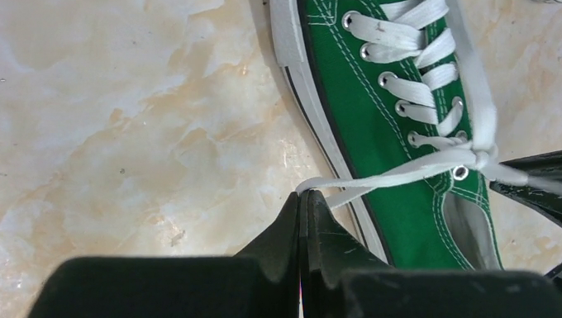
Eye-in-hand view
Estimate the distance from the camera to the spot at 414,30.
6.2 inches or so.
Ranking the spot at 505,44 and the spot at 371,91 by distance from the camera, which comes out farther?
The spot at 505,44, I'd say.
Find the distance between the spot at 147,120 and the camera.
6.8 inches.
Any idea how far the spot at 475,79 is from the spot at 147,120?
My estimate is 6.3 inches.
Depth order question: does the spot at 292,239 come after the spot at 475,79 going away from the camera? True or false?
False
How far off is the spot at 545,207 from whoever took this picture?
Looks like 7.8 inches.
